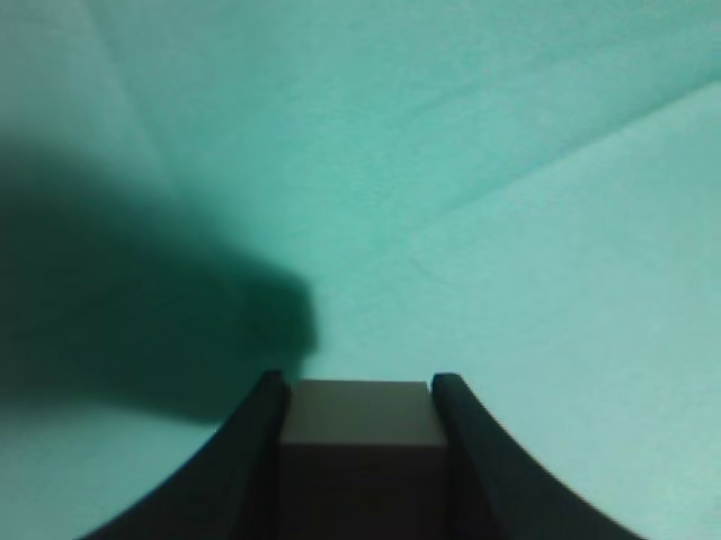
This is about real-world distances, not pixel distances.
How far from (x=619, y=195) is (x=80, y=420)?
0.167 m

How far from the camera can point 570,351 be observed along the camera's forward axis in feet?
0.583

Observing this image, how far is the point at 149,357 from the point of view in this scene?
0.470ft

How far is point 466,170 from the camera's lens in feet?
0.525

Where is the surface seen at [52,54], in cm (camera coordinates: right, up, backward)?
(-7.0, 4.4, -12.6)

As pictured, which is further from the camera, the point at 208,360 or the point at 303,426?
the point at 208,360

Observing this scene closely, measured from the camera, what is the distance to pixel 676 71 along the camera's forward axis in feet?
0.582

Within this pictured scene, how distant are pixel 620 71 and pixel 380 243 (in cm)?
9.2

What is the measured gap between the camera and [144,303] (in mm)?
141

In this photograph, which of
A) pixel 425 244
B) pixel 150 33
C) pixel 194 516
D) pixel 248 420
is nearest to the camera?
pixel 194 516

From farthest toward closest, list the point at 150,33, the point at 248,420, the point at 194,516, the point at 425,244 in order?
the point at 425,244 → the point at 150,33 → the point at 248,420 → the point at 194,516

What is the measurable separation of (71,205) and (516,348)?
5.13 inches

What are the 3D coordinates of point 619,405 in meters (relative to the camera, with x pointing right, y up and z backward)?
(0.085, -0.052, -0.186)

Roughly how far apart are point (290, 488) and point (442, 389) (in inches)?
1.32

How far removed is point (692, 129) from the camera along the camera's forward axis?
7.20 inches

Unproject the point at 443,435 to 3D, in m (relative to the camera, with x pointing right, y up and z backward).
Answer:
(0.014, -0.033, -0.097)

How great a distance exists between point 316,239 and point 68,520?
0.313ft

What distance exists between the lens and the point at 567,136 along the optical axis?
0.549 feet

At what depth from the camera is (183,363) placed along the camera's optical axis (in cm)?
14.6

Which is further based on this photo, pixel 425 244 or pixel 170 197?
pixel 425 244

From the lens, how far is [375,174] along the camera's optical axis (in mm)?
152

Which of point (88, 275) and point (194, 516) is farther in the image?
point (88, 275)

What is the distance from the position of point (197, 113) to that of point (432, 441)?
95mm
